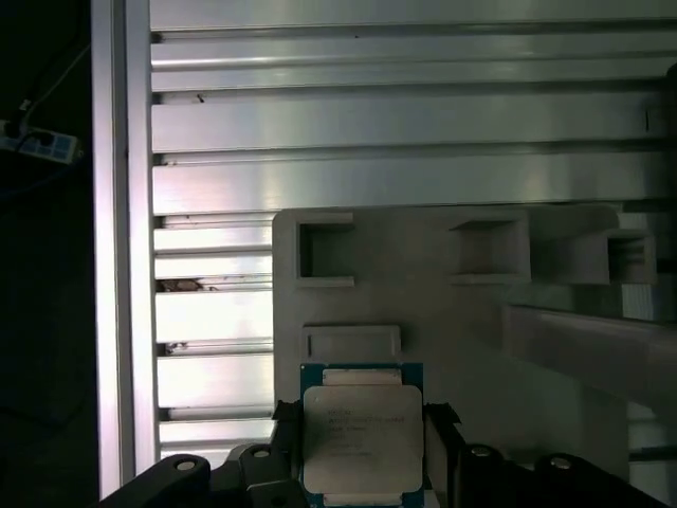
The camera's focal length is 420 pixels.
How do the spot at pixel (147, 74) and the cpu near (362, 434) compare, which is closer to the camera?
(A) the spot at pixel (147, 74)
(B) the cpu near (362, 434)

B

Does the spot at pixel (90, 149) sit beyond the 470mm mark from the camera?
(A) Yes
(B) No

A

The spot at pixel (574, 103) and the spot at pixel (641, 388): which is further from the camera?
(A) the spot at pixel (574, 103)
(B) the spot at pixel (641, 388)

A

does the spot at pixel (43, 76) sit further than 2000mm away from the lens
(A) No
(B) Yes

A

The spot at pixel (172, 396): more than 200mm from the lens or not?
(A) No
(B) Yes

B

